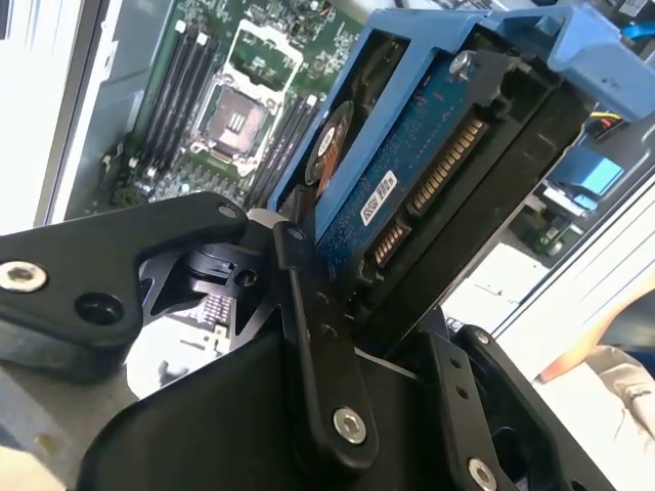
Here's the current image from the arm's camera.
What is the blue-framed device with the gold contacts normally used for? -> Storing computer data
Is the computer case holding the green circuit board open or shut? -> Open
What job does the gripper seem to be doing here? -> Handling a hard drive
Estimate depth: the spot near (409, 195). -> 100 mm.
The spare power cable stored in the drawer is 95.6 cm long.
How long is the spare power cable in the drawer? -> The spare power cable is 95.6 cm long.
